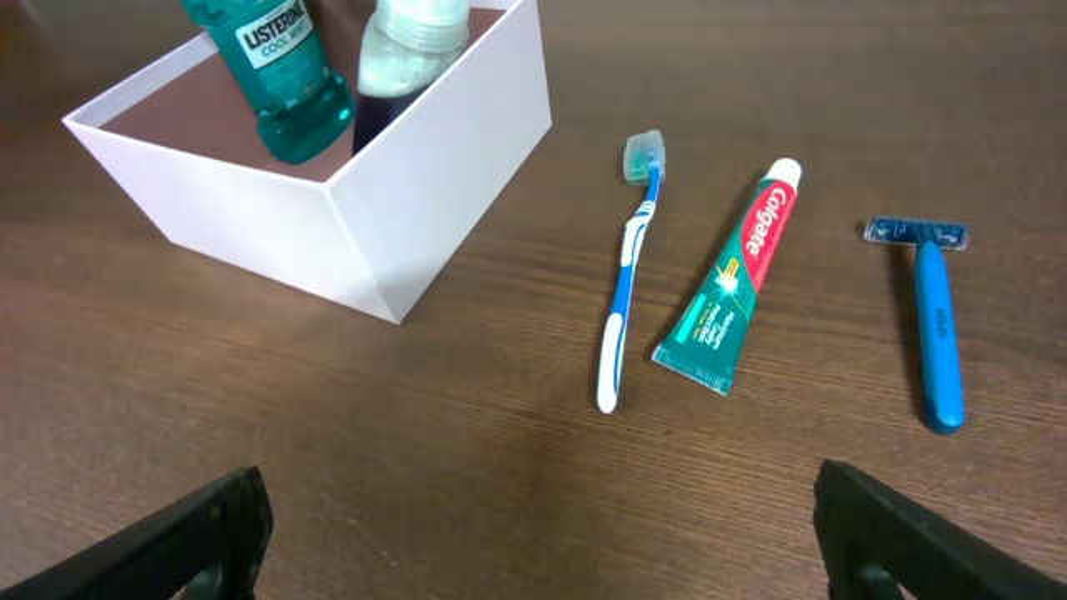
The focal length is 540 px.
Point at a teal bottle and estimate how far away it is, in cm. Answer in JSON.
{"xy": [260, 30], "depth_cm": 32.8}
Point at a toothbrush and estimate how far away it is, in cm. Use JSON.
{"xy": [646, 150], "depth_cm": 32.7}
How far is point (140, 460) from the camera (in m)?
0.252
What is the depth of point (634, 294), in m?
0.274
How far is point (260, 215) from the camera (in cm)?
26.1
